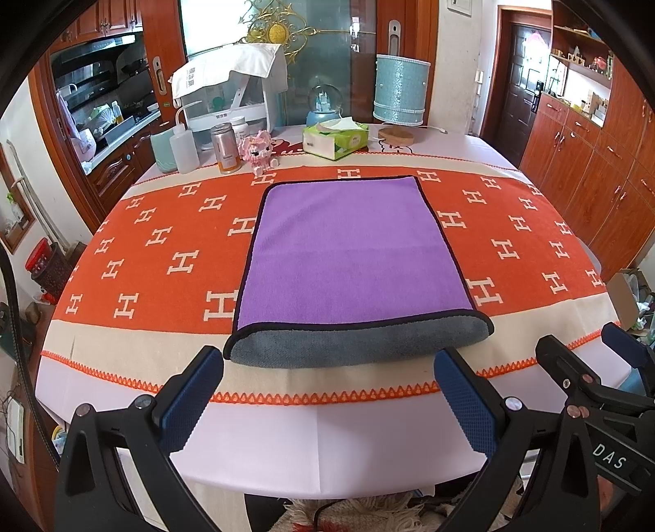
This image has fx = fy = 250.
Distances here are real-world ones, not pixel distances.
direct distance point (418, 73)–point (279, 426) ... 711 mm
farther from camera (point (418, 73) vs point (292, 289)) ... Point (418, 73)
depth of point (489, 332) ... 240 mm
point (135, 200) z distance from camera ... 483 mm
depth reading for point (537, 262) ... 328 mm
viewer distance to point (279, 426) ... 211 mm
